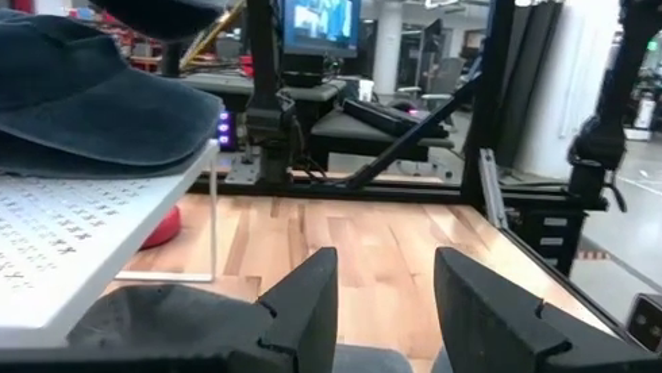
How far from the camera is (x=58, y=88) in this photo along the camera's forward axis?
261 mm

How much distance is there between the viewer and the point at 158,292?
0.299 m

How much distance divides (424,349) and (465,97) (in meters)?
0.466

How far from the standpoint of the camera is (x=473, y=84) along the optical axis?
2.336 ft

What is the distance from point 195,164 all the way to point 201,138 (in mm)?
19

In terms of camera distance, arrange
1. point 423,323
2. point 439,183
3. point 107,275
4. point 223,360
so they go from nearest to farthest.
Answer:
point 223,360
point 107,275
point 423,323
point 439,183

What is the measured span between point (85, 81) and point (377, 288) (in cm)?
34.0

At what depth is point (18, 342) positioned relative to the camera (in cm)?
13.5

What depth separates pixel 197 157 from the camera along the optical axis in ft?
0.996

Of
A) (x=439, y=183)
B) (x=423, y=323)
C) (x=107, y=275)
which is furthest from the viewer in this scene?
(x=439, y=183)

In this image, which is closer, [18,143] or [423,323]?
[18,143]

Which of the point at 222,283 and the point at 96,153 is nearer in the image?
the point at 96,153

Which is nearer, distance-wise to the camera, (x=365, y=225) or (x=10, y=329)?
(x=10, y=329)

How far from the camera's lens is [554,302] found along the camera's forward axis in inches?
19.06

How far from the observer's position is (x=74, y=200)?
22.6 cm

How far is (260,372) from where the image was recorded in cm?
4.6

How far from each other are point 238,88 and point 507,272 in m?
0.617

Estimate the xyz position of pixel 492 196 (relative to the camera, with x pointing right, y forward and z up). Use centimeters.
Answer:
(26.6, 71.0, -1.7)

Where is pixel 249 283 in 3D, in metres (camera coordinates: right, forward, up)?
(-0.084, 0.455, -0.100)

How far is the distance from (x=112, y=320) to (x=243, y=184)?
43.0cm

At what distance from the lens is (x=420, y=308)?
44.8 centimetres

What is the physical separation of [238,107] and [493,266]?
57.7 centimetres

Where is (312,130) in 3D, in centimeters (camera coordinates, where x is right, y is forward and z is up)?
(-3.9, 94.9, 12.1)
